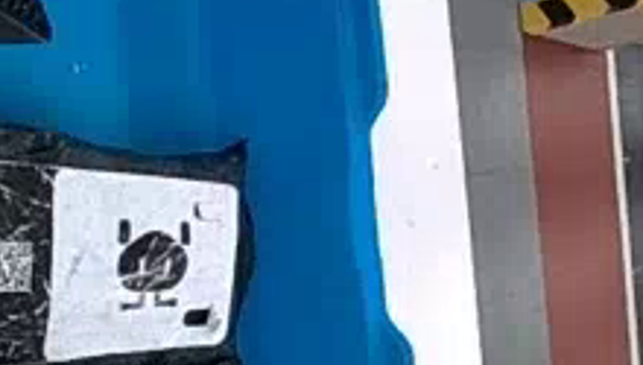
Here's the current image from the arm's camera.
I need to know: is pixel [54, 240] nearer the camera than pixel [495, 299] is? yes
I need to know: is pixel [322, 141] nearer the camera than the puffed black packet near [1, 313] is? no
I need to know: is pixel [510, 235] nearer the camera than pixel [77, 74] is? no
I need to know: is pixel [191, 147] nearer the camera than pixel [498, 214] is? yes
Pixel [77, 74] and the puffed black packet near [1, 313]: distance? about 10.1 cm
Next, the distance between pixel [54, 240] and pixel [191, 147]. about 8.9 cm
Determine the distance from pixel [498, 214] to pixel [510, 235]. about 9.7 cm
Tell me how far it is between pixel [322, 141] and pixel [495, 299]. about 188.7 cm
